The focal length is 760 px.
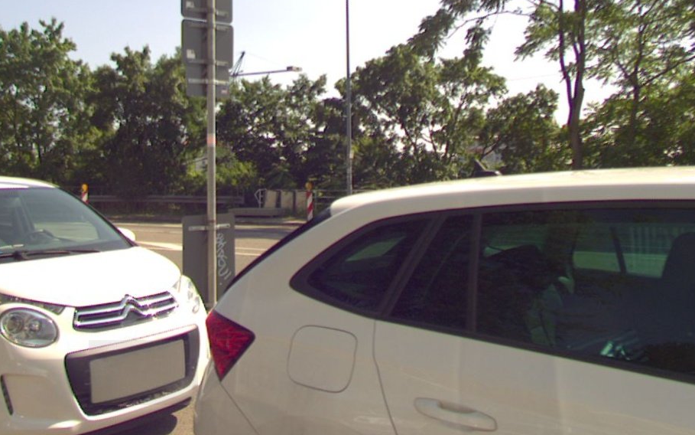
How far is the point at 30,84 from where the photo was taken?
39.7 metres

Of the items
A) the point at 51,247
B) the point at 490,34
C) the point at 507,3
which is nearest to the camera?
the point at 51,247

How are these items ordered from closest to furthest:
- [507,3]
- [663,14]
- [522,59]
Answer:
[507,3] → [663,14] → [522,59]

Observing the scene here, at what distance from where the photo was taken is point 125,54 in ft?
110

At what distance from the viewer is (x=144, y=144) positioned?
34.5m

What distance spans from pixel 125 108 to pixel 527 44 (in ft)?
59.2

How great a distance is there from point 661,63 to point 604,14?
3.86 metres

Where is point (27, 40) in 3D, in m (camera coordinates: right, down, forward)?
(-18.05, -9.64, 40.54)

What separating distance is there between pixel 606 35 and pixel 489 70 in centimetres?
502

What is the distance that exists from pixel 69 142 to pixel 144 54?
10.3 meters

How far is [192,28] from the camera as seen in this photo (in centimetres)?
563

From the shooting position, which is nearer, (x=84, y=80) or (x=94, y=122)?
(x=94, y=122)

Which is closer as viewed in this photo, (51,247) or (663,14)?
(51,247)

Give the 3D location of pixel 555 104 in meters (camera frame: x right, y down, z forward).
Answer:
(9.18, -4.99, 35.89)

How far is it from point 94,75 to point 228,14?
106 ft

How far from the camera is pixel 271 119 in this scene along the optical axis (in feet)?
114

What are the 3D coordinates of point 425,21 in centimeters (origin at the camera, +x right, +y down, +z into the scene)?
(280, -696, 2830)

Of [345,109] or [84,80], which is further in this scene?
[84,80]

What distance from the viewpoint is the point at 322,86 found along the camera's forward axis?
3359 centimetres

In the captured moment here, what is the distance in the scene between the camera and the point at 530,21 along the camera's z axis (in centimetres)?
3292

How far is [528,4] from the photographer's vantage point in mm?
27908

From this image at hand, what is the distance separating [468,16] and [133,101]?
14.8 m

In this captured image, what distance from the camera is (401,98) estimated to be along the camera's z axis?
3195 centimetres
